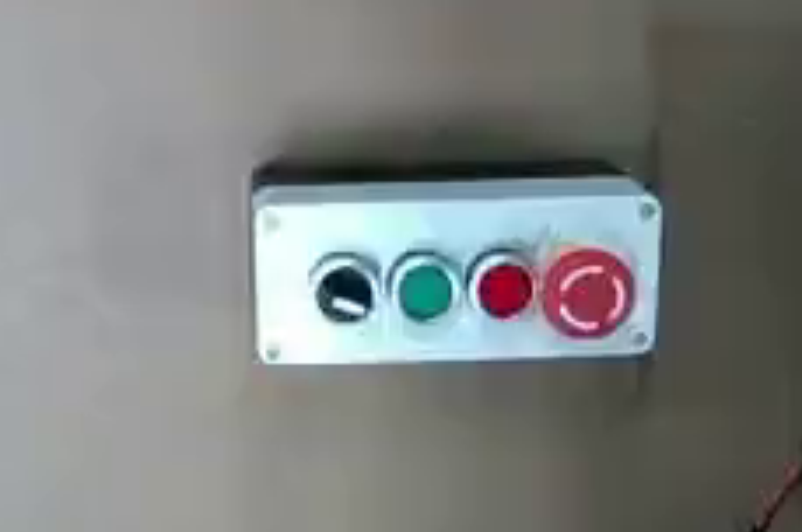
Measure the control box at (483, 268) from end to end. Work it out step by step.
True span ≈ 17.1 cm
Opposite edges: (253, 274), (659, 265)
Span in the image = √((659 - 253)² + (274 - 265)²) = 406 px
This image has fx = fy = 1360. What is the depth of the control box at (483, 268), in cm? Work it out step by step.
Depth = focal length · true span / span in the image = 1360 · 17.1 / 406 = 57.3 cm
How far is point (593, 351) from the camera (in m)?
0.570
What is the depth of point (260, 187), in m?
0.633
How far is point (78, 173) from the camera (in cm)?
63.2
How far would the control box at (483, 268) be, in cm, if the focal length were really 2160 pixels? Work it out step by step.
Depth = focal length · true span / span in the image = 2160 · 17.1 / 406 = 91.0 cm
